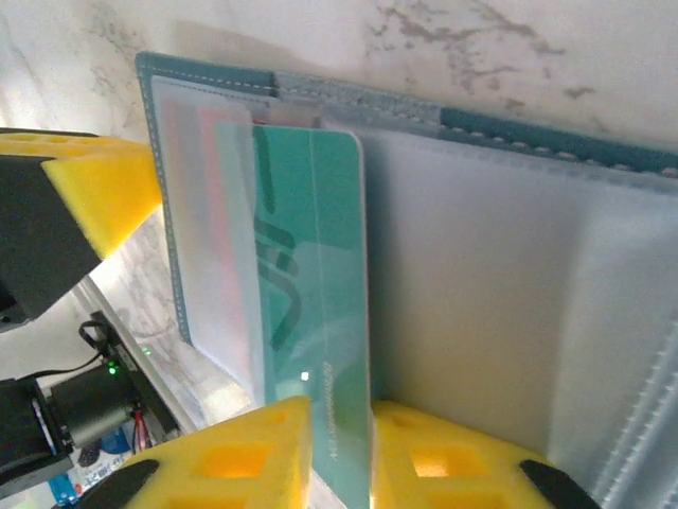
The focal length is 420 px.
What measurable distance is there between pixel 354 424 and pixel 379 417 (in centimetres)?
1.5

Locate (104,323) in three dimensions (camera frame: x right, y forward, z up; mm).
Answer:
(-246, 435, -69)

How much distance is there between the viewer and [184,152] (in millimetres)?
117

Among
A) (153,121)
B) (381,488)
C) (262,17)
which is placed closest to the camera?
(381,488)

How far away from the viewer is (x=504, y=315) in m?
0.07

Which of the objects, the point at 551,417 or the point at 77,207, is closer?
the point at 551,417

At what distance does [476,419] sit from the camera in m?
0.08

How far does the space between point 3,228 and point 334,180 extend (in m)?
0.12

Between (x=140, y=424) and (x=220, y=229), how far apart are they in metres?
0.35

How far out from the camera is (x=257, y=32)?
9.4cm

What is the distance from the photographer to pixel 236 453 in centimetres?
7.1

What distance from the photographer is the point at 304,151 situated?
0.262 feet

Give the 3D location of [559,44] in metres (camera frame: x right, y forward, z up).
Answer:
(0.027, 0.051, 0.026)

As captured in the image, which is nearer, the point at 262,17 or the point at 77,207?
the point at 262,17

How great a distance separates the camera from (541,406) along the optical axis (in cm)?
6.9

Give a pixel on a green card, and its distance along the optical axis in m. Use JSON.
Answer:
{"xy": [313, 265], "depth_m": 0.089}

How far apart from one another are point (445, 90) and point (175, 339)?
0.22 m

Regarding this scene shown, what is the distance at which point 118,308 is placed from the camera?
35.9cm
